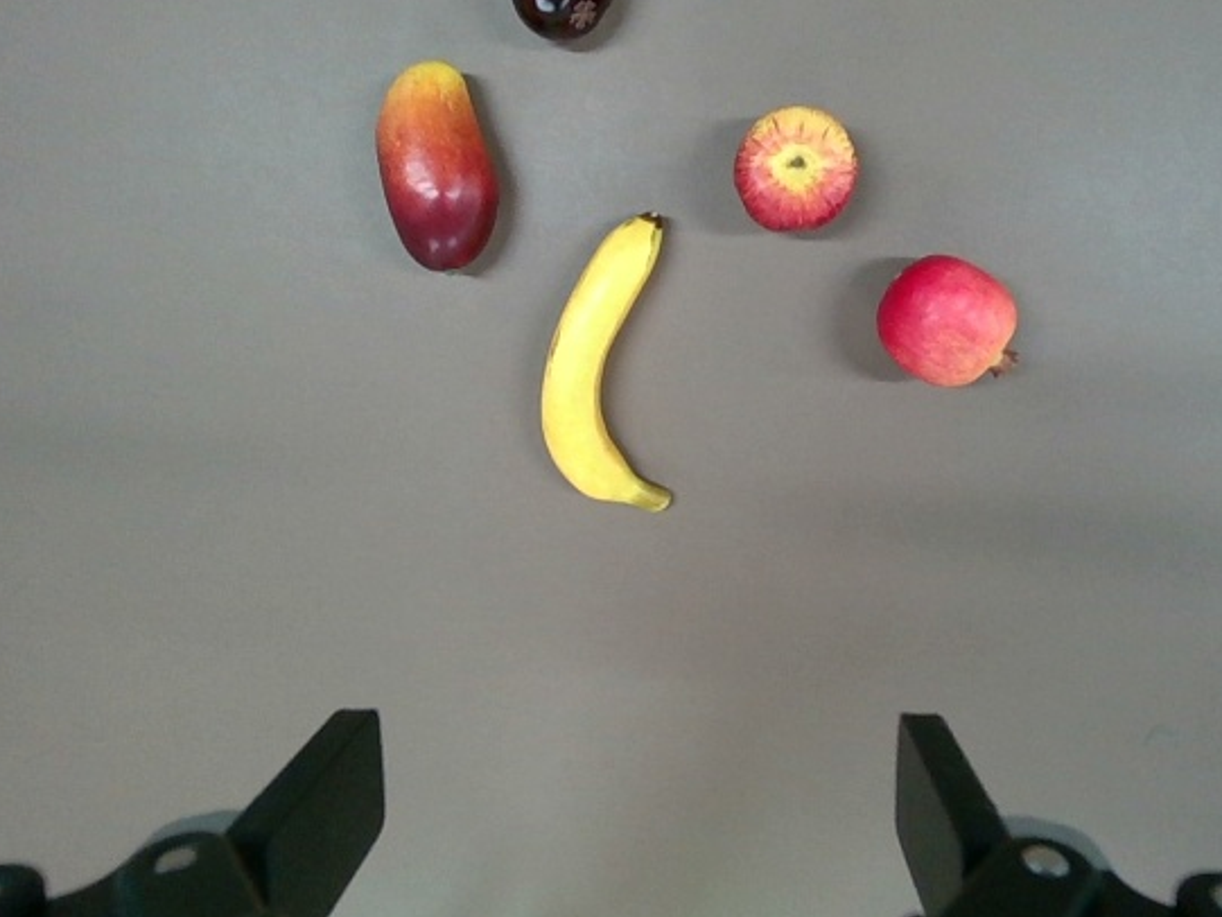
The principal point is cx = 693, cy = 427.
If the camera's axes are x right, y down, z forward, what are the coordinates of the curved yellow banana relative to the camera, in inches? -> [-2.7, 0.6, 21.8]
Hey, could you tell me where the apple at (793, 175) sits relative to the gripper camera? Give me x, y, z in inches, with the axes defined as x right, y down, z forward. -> [2.2, -5.5, 19.1]
